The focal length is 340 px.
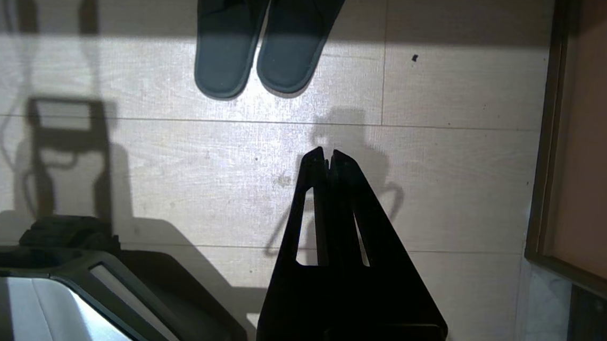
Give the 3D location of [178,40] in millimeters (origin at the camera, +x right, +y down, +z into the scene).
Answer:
(-187, -196, 515)

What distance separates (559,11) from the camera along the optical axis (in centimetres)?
50.1

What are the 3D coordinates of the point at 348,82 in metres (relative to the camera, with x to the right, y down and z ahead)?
(0.068, -0.135, 0.522)

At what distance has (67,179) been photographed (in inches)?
21.00

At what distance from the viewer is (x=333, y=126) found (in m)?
0.528

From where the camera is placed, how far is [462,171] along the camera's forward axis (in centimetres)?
53.5

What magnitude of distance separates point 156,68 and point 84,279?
1.082 feet

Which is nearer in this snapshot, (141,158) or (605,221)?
(605,221)

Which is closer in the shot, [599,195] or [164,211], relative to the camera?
[599,195]

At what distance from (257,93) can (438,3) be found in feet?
0.990

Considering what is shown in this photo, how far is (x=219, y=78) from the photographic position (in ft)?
1.671

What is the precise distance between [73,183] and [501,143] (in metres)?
0.672

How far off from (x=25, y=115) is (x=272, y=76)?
38.7 centimetres

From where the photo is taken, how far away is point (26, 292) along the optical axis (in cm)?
29.6

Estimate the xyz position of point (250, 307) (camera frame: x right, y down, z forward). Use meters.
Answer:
(-0.085, 0.221, 0.553)

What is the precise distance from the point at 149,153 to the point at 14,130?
0.699 feet

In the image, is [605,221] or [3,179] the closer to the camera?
[605,221]

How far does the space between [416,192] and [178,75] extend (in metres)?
0.409

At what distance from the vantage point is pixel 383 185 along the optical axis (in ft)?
1.760

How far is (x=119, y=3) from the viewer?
1.669 feet

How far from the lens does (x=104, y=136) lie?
0.528 metres
